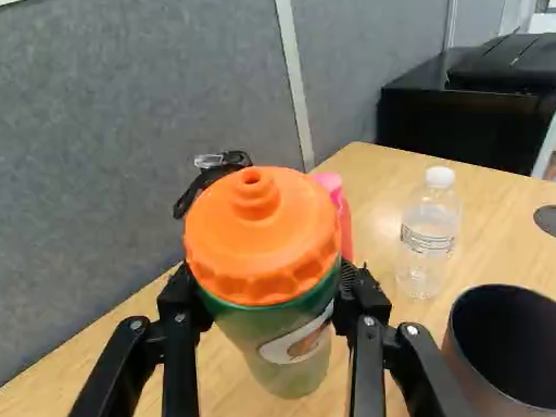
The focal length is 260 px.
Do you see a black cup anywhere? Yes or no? Yes
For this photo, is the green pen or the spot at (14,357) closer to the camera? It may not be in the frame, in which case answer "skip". skip
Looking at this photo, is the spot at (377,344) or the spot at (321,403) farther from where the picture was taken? The spot at (321,403)
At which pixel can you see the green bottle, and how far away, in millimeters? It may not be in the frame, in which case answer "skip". (292,355), 134 mm
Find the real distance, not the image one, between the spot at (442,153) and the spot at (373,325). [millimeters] 879 mm
